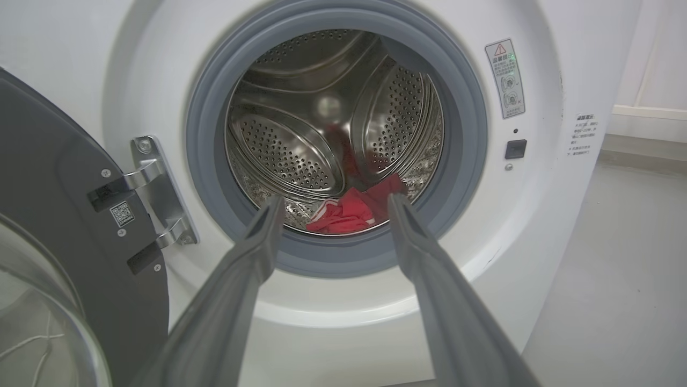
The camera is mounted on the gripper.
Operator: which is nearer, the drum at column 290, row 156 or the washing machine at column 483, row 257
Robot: It looks like the washing machine is nearer.
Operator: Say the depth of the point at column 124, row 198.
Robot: It's about 24.8 cm away.
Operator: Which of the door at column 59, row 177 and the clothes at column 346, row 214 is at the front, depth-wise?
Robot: The door is closer to the camera.
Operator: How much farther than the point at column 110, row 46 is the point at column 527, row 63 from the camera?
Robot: 3.9 cm more distance.
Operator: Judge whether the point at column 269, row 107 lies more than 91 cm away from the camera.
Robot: No
